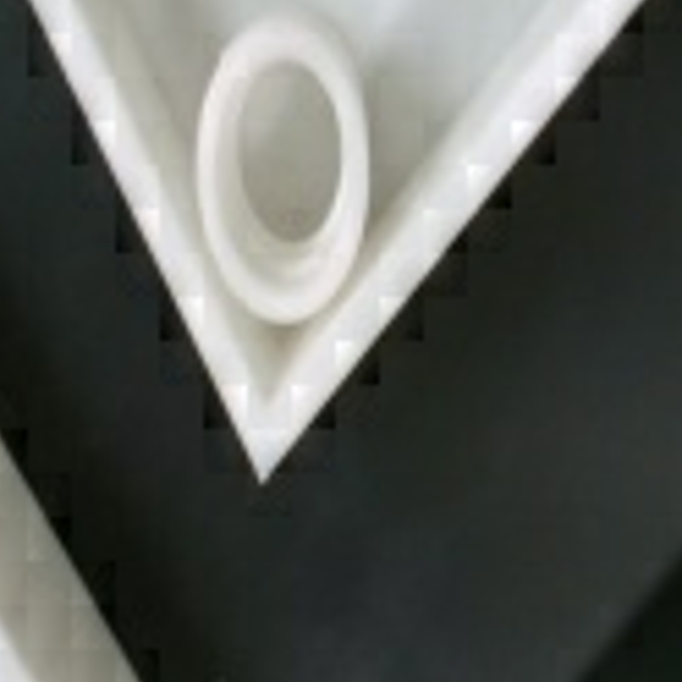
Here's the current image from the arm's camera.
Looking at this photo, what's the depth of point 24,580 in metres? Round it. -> 0.19 meters
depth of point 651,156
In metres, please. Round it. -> 0.19 meters
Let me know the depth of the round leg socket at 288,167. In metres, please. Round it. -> 0.19 meters
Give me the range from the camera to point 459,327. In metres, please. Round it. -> 0.20 meters
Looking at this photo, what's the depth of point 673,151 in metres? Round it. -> 0.19 meters
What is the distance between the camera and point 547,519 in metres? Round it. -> 0.20 meters
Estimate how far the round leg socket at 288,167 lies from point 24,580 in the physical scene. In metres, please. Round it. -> 0.08 meters
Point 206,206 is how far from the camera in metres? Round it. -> 0.17 meters
